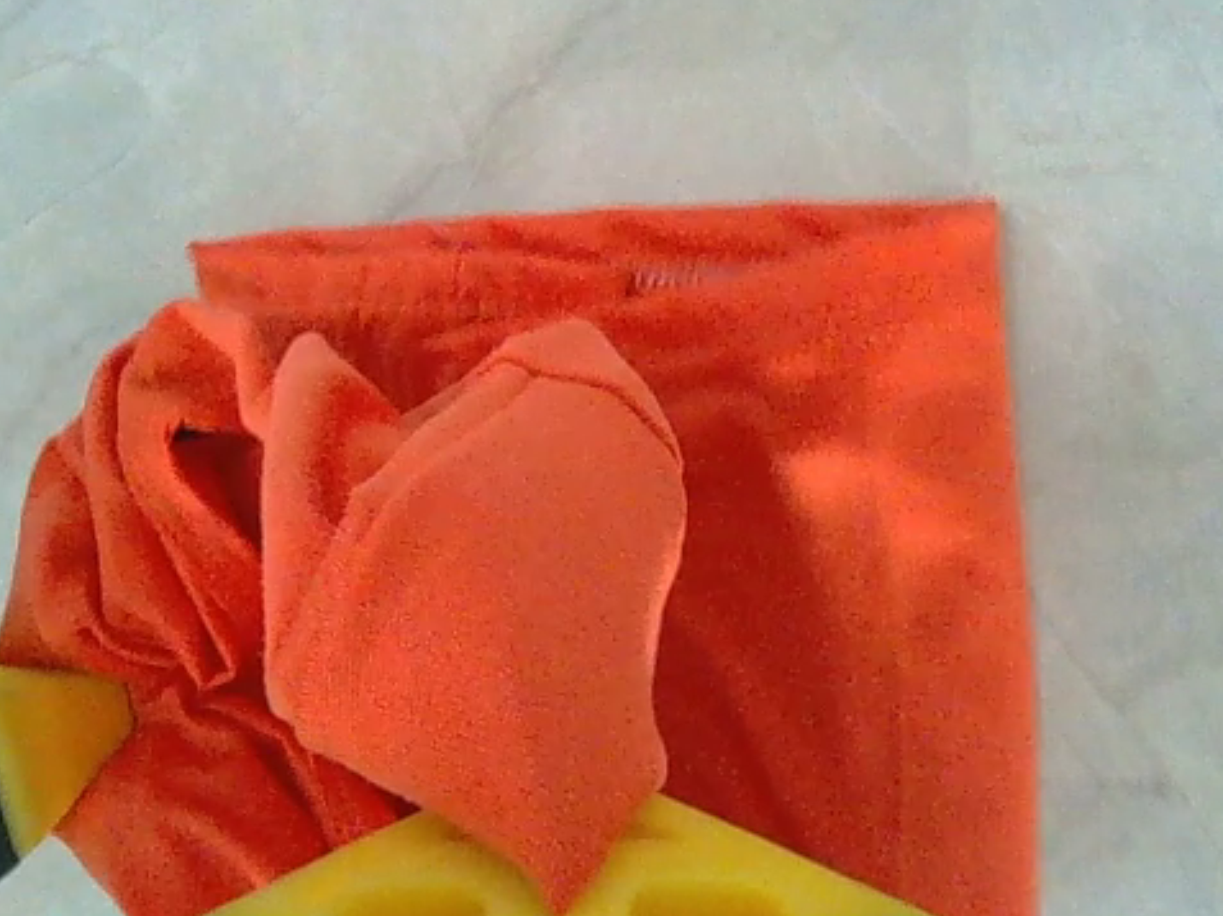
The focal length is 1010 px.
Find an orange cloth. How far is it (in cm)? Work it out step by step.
Position in the image: (814, 345)
Endpoints: (5, 617), (1026, 605)
Size in the image = √((1026 - 5)² + (617 - 605)²) = 1021 px
Real size ≈ 20.7 cm
Depth = focal length · real size / size in the image = 1010 · 20.7 / 1021 = 20.5 cm
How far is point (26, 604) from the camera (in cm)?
21.1
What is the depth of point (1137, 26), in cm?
16.5
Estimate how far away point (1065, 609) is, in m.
0.183
